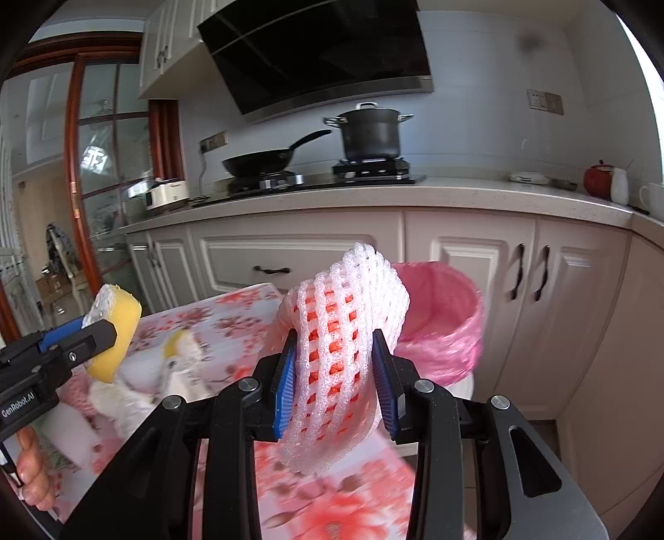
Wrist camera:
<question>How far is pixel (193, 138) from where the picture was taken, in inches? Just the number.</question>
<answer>53.5</answer>
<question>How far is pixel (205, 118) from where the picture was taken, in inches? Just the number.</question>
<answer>49.6</answer>
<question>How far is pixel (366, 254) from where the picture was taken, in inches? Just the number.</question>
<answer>5.2</answer>
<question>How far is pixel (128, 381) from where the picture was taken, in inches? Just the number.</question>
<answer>10.0</answer>
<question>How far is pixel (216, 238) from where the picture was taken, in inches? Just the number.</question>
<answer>30.6</answer>
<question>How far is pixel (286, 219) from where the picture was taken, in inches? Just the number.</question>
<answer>24.9</answer>
